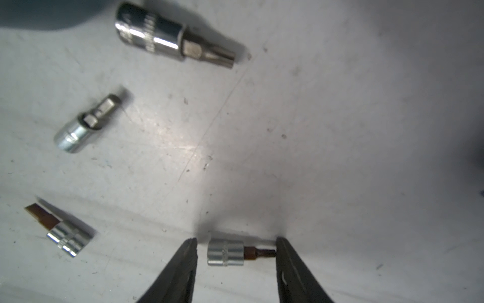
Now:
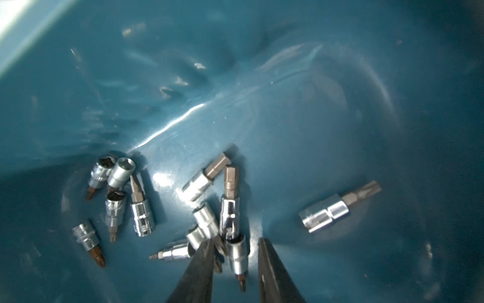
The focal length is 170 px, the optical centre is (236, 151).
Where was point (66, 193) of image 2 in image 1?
out of view
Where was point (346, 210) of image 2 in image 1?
moved
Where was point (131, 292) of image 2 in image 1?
out of view
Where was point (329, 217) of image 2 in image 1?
moved
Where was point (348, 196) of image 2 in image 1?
moved
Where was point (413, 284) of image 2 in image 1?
out of view
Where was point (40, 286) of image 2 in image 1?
out of view
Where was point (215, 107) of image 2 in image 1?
out of view
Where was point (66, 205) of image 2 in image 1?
out of view
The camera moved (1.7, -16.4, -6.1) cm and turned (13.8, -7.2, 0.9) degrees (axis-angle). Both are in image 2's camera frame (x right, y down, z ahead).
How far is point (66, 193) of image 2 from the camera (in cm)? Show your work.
Same point in image 1: out of view, so can't triangulate
Depth ≈ 12.4 cm
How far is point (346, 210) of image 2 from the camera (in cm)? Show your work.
Same point in image 1: it moved, so can't triangulate
Depth ≈ 8.2 cm
